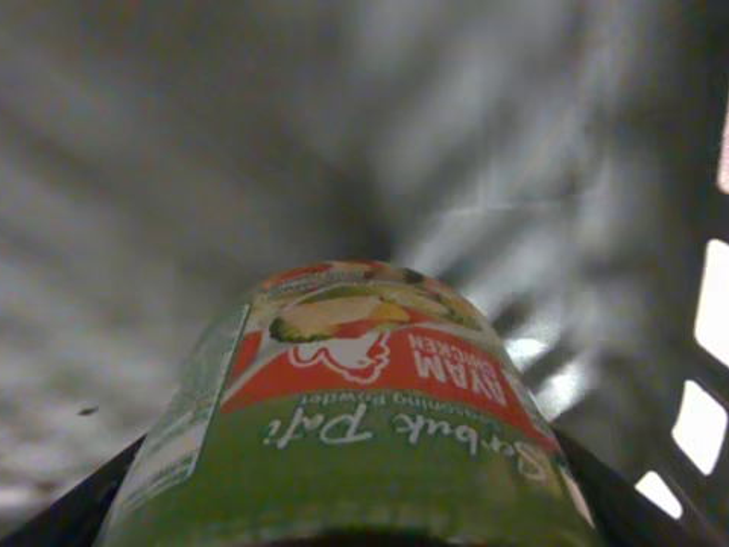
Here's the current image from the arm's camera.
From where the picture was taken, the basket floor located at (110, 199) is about 12.5 cm away.
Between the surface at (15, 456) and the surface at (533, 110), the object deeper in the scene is the surface at (15, 456).
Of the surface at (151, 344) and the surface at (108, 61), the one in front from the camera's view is the surface at (108, 61).
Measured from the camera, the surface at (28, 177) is 12.3 cm away.
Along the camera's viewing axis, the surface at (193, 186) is 12.2 cm out.
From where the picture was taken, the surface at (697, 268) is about 10.5 cm away.
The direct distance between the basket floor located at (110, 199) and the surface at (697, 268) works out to 13.9 cm.
